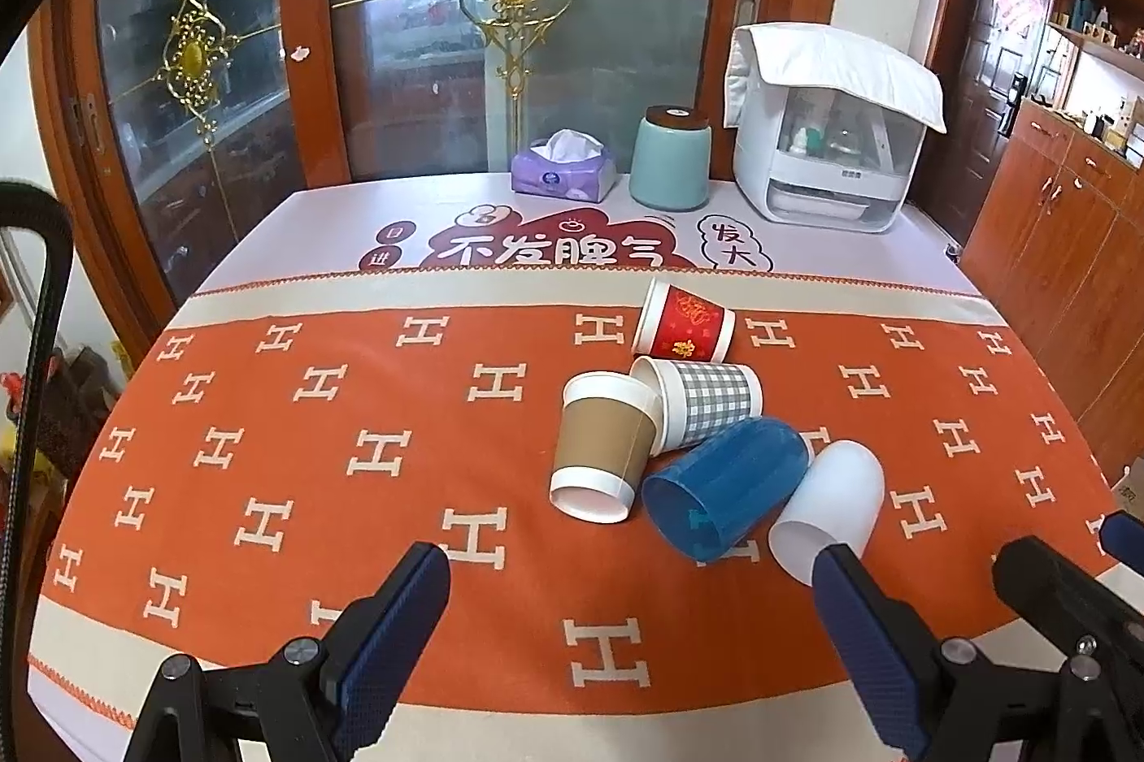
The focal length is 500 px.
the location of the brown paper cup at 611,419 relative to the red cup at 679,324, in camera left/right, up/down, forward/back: 2.1 inches to the left, 3.0 inches down and 3.4 inches back
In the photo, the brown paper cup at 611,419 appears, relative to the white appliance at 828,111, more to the left.
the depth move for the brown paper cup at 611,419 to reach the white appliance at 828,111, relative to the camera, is farther
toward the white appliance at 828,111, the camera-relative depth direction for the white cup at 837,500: farther
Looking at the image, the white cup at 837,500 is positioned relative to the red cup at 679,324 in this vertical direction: down.
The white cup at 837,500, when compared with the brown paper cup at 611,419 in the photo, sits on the right.
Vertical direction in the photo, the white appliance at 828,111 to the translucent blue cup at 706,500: down.
